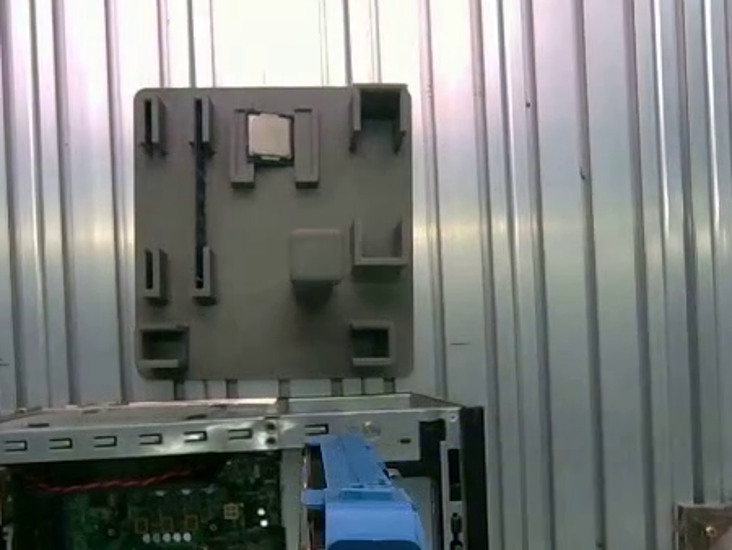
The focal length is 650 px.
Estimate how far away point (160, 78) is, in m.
0.49
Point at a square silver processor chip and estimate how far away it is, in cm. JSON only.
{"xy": [267, 129], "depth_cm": 47.4}
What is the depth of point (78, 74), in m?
0.49
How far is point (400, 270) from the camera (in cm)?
48.6
